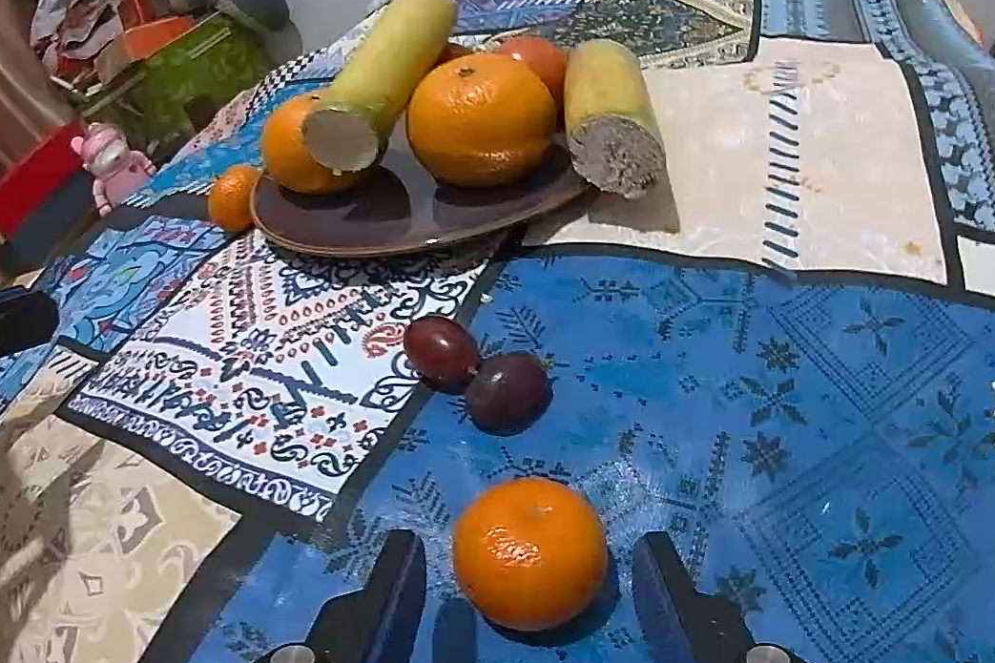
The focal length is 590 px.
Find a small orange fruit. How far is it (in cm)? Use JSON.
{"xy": [528, 547], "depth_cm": 11.8}
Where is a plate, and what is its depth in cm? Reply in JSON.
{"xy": [400, 206], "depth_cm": 26.1}
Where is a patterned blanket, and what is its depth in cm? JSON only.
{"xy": [893, 365], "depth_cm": 15.7}
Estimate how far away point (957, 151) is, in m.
0.184
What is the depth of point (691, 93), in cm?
27.0
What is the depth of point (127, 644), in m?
0.131
